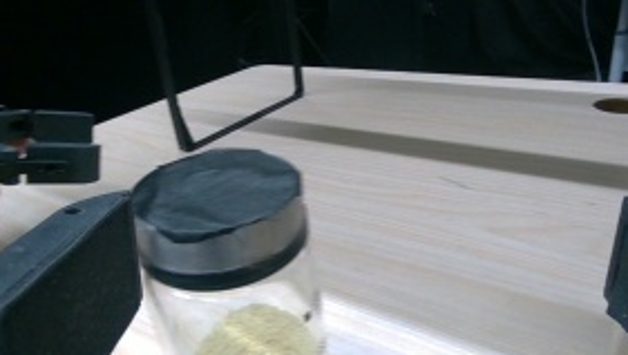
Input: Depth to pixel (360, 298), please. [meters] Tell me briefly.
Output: The camera is separated from pixel (360, 298) by 0.259 m.
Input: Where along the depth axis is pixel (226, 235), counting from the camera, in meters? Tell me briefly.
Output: Seen from the camera, pixel (226, 235) lies at a depth of 0.133 m.
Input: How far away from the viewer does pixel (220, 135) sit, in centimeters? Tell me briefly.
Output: The z-distance from the camera to pixel (220, 135) is 51.9 cm.
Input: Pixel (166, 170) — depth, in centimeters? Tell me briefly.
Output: Pixel (166, 170) has a depth from the camera of 16.5 cm.
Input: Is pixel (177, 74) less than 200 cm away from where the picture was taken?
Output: yes
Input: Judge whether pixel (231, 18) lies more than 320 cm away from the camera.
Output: no
